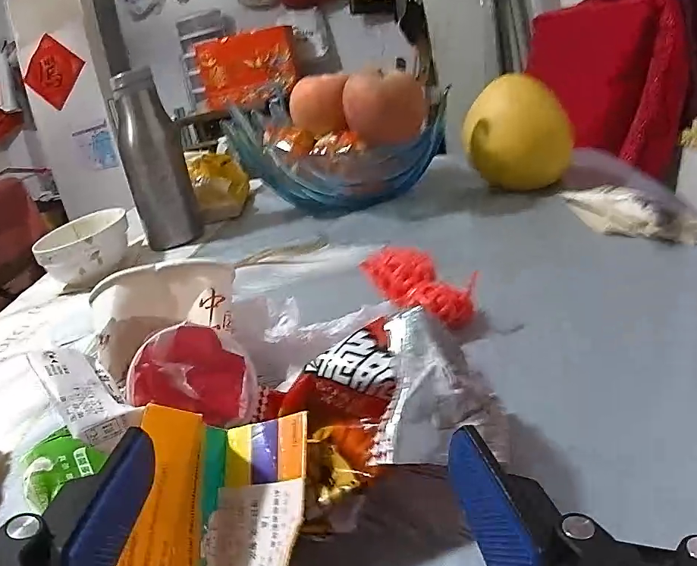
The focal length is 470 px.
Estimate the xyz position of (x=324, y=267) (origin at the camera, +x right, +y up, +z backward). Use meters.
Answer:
(-0.020, 0.013, -0.394)

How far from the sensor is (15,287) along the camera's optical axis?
1.821m

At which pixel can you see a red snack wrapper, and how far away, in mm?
(362, 387), 162 mm

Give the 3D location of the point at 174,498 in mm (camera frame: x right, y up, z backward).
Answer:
(-58, -73, -139)

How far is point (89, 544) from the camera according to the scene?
0.066 m

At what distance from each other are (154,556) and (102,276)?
0.394 metres

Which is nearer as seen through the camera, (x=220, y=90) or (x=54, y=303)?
(x=54, y=303)

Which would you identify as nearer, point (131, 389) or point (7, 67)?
point (131, 389)

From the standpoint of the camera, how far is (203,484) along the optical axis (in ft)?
0.492

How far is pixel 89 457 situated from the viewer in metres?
0.185

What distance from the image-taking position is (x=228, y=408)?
0.599ft

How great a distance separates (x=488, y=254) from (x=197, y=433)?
0.937 feet

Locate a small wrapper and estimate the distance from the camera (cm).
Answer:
(635, 213), 36.3 cm

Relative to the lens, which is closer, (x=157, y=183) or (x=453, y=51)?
(x=157, y=183)

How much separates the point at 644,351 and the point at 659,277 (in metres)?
0.100

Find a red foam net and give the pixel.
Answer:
(416,281)

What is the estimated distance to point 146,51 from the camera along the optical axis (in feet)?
7.230

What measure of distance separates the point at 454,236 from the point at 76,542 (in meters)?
0.388

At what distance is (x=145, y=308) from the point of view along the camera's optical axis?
0.242 metres

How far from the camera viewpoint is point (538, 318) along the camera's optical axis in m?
0.283
